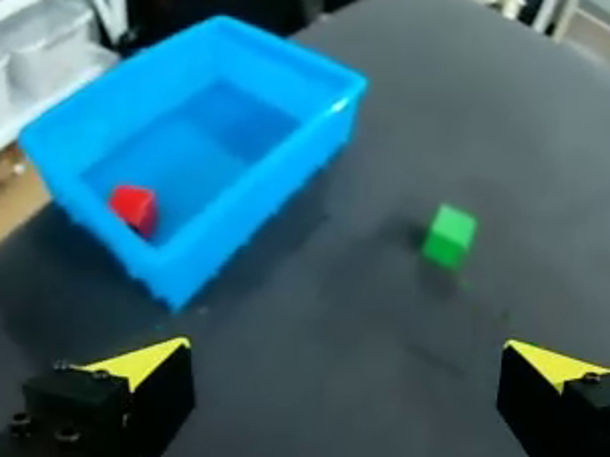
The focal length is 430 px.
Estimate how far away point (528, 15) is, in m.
2.03
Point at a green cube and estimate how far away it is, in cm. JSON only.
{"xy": [447, 234], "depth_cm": 30.2}
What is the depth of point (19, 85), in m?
1.10
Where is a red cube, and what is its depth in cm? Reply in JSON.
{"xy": [131, 208], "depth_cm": 26.0}
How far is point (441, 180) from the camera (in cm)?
38.2
